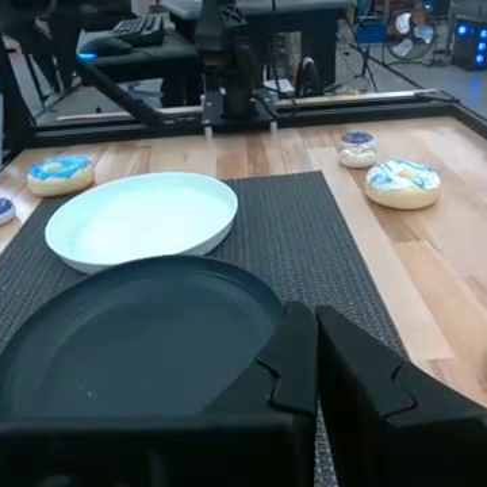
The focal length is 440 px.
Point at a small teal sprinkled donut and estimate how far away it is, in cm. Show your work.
Position in the image: (61, 175)
Opposite edges: (27, 175), (92, 175)
Size in pixels = 92 - 27 = 65 px
Actual size ≈ 7.8 cm
Depth = focal length * actual size / size in pixels = 440 * 7.8 / 65 = 52.8 cm
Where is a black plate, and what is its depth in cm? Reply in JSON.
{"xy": [137, 345], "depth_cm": 31.8}
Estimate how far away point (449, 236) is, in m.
0.434
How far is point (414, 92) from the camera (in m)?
0.821
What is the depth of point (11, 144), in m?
0.702
